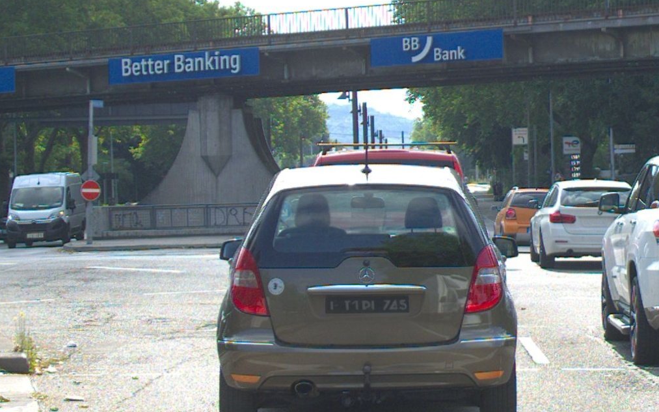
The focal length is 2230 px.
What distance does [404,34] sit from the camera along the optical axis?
234ft

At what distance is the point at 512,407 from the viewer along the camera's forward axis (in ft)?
43.2

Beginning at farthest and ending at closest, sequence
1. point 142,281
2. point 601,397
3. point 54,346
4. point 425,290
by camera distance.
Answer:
1. point 142,281
2. point 54,346
3. point 601,397
4. point 425,290

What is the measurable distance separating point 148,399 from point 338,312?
7.27 feet

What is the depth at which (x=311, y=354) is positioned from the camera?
1304 cm

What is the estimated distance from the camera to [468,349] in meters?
13.0

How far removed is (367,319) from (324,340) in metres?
0.28

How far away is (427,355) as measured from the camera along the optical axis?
13.0m

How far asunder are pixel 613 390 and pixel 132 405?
327 centimetres

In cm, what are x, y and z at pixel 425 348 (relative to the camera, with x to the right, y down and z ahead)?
(56, 83, 1300)

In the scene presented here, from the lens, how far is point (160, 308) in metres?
24.9

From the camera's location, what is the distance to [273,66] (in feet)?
250

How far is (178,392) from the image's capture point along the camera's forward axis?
596 inches

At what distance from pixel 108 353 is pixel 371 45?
5526 centimetres

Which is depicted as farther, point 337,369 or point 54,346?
point 54,346

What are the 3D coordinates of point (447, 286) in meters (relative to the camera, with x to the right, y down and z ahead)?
(0.70, 0.47, 13.08)

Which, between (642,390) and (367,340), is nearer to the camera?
(367,340)

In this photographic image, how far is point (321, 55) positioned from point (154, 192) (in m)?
7.63

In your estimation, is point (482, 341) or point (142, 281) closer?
point (482, 341)

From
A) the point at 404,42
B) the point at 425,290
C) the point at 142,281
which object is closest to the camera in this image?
the point at 425,290

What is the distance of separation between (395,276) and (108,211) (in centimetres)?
5420

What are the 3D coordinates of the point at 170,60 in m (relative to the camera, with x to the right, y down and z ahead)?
(-5.51, -4.97, 77.33)

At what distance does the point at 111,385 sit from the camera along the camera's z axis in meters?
15.6
